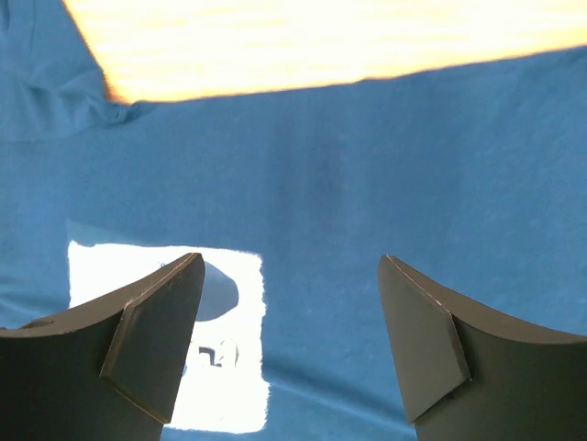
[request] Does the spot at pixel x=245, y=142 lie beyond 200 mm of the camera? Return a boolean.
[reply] True
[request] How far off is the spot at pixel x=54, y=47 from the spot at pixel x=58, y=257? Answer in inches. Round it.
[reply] It comes to 7 in.
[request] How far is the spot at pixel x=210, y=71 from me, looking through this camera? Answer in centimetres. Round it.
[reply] 29 cm from the camera.
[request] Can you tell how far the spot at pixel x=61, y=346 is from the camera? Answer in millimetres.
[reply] I'd estimate 61 mm.
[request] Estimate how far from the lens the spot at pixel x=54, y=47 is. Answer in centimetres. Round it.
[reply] Approximately 31 cm.
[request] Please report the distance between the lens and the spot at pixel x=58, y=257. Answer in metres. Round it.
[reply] About 0.33 m.
